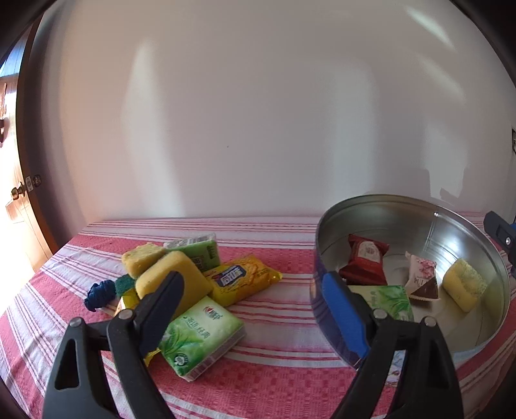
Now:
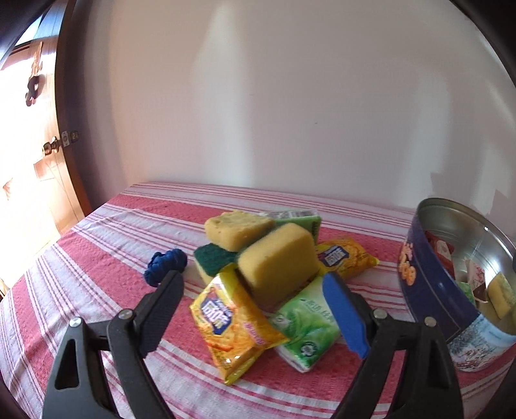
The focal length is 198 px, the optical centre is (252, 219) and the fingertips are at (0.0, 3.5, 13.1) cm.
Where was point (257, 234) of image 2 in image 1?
[148, 263]
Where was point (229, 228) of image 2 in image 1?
[129, 260]
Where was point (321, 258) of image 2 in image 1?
[217, 278]
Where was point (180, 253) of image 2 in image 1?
[110, 283]
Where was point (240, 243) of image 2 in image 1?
[136, 271]
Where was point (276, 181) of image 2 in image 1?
[203, 207]
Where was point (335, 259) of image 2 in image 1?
[230, 279]
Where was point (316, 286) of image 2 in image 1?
[201, 305]
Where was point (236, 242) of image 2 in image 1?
[133, 271]
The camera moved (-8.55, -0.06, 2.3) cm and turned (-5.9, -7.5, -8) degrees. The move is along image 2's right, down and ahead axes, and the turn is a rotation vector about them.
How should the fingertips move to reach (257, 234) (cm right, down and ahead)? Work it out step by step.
Match in image 1: (148, 263)
Lens distortion: too large to triangulate
Depth ≈ 16.4 cm
Right of the camera = (x − centre x) × depth / focal length = (257 − 252) × 16.4 / 198 = 0.4 cm
Down from the camera = (y − centre y) × depth / focal length = (234 − 219) × 16.4 / 198 = 1.2 cm
From the fingertips = (right, down, depth) − fingertips = (0.4, 1.2, 16.4) − (0.0, 3.5, 13.1) = (0.4, -2.3, 3.3) cm
Is that point where the fingertips would close? no
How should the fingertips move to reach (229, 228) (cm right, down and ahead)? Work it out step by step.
Match in image 1: (129, 260)
Lens distortion: too large to triangulate
Depth ≈ 16.9 cm
Right of the camera = (x − centre x) × depth / focal length = (229 − 252) × 16.9 / 198 = -2.0 cm
Down from the camera = (y − centre y) × depth / focal length = (228 − 219) × 16.9 / 198 = 0.8 cm
From the fingertips = (right, down, depth) − fingertips = (-2.0, 0.8, 16.9) − (0.0, 3.5, 13.1) = (-2.0, -2.7, 3.8) cm
Is that point where the fingertips would close? no
